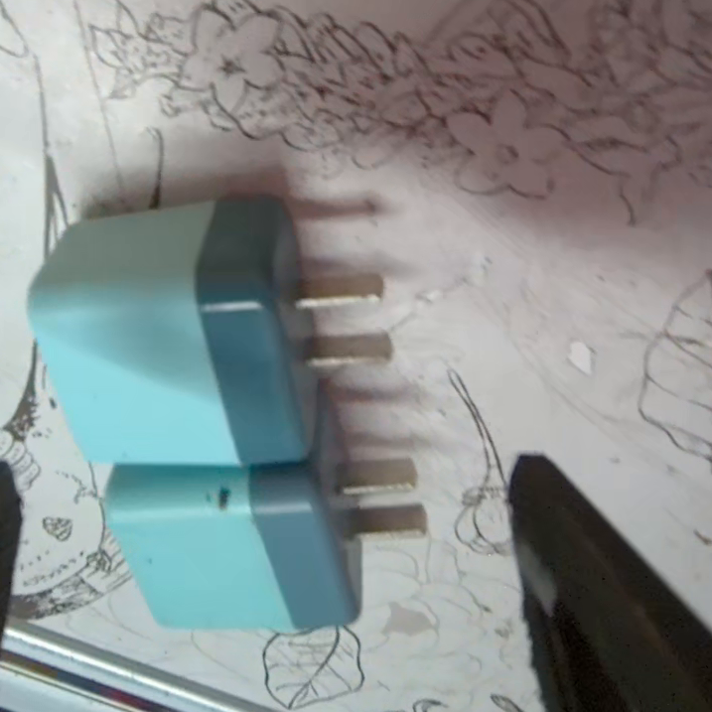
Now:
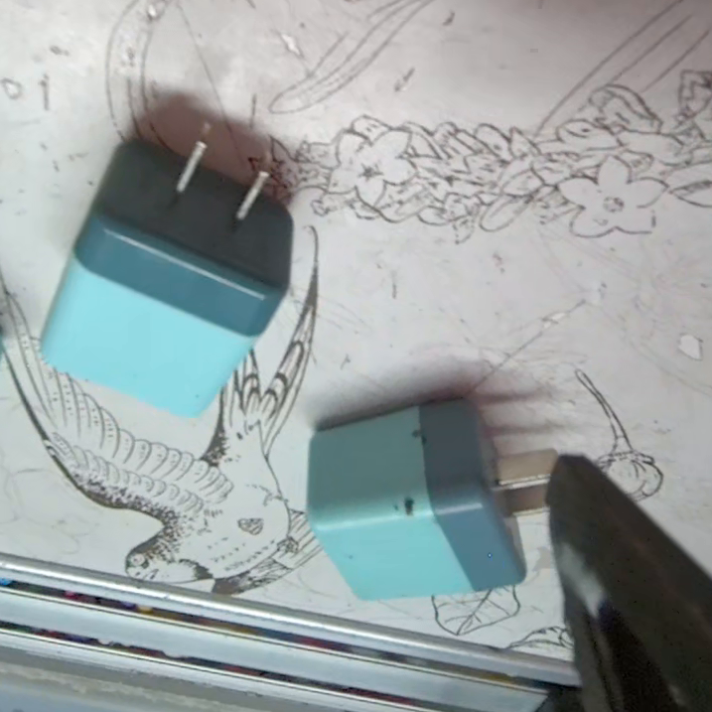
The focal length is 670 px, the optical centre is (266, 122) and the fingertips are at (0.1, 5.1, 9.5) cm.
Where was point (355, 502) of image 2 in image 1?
[158, 486]
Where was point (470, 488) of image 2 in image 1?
[300, 483]
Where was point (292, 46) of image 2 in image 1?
out of view
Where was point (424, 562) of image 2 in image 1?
[236, 580]
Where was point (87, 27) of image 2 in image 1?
out of view
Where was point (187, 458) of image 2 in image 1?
out of view
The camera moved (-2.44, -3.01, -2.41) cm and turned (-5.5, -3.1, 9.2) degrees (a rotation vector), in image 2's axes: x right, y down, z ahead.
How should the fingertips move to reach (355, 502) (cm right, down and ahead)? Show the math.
Same point in image 1: (158, 486)
Lens distortion: small
With the camera's turn undone = (158, 486) rotated by (5.5, 3.1, -9.2) degrees = (250, 414)
Parallax in x = 250 - 355 = -105 px
Pixels from centre = 250 - 266 = -16 px
Depth = (focal length * move right - pixels from centre * move ahead) / parallax = (670 * (-2.44) - (-16) * (-2.41)) / (-105) = (-1634.8 - 38.56) / (-105) = -1673.36 / (-105) = 15.9 cm
Right of the camera: about 2.1 cm
Down from the camera: about 8.4 cm
From the fingertips = (right, down, depth) - fingertips = (2.1, 8.4, 15.9) - (0.1, 5.1, 9.5) = (2.0, 3.3, 6.4) cm
Would closing now pinch that exact spot? no
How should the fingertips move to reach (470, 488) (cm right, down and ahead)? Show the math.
Same point in image 1: (300, 483)
Lens distortion: small
With the camera's turn undone = (300, 483) rotated by (5.5, 3.1, -9.2) degrees = (384, 394)
Parallax in y = 394 - 488 = -94 px
Pixels from centre = 394 - 122 = 272 px
Depth = (focal length * move down - pixels from centre * move ahead) / parallax = (670 * (-3.01) - 272 * (-2.41)) / (-94) = (-2016.7 - (-655.52)) / (-94) = -1361.18 / (-94) = 14.5 cm
Right of the camera: about 4.4 cm
Down from the camera: about 7.4 cm
From the fingertips = (right, down, depth) - fingertips = (4.4, 7.4, 14.5) - (0.1, 5.1, 9.5) = (4.3, 2.3, 5.0) cm
Would closing now pinch that exact spot? no
